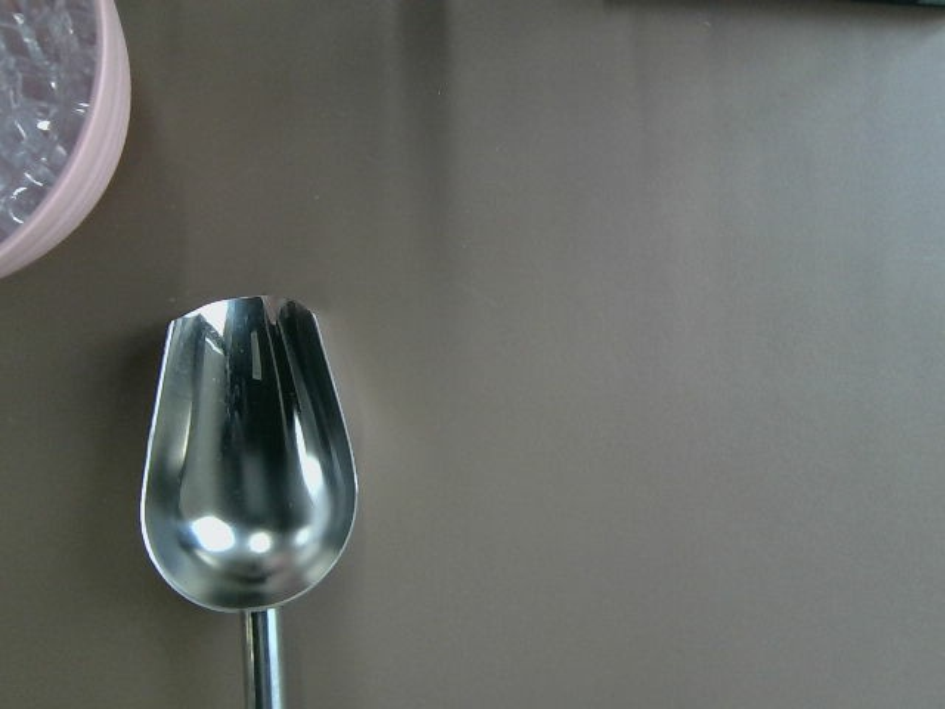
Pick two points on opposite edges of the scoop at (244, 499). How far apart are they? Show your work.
Physical size ≈ 9.6 cm
Edges: (144, 486), (353, 515)
Apparent size = sqrt((353 - 144)^2 + (515 - 486)^2) = 211 px
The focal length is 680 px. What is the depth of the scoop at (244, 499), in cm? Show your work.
Depth = focal length * physical size / apparent size = 680 * 9.6 / 211 = 30.9 cm
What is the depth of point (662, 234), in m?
0.361
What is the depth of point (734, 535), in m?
0.366
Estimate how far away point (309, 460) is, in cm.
32.4
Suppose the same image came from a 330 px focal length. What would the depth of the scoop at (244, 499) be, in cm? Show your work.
Depth = focal length * physical size / apparent size = 330 * 9.6 / 211 = 15.0 cm
